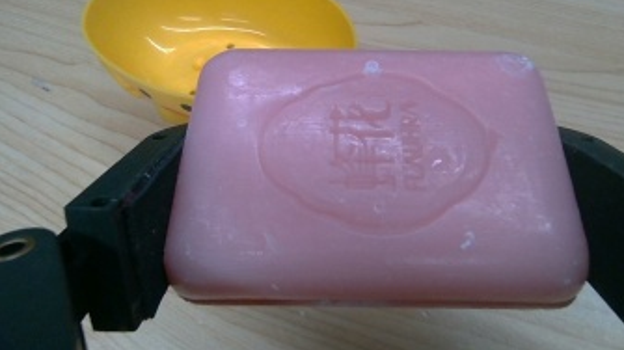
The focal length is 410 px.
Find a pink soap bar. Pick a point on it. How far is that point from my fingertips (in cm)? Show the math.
Where the fingertips would meet: pixel (364, 153), depth ≈ 11.2 cm
Pink soap bar: pixel (377, 187), depth ≈ 7.3 cm
Forward = object depth - fingertip depth = 7.3 - 11.2 = -3.9 cm
Right of the fingertips ≈ -0.1 cm
Down from the fingertips ≈ 0.4 cm
Distance = √(forward² + right² + down²) = √((-3.9)² + (-0.1)² + 0.4²) = 3.9 cm
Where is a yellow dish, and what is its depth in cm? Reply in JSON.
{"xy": [220, 23], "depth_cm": 20.3}
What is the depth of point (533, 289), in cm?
6.7
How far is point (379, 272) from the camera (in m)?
0.067
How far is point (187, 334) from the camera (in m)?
0.157
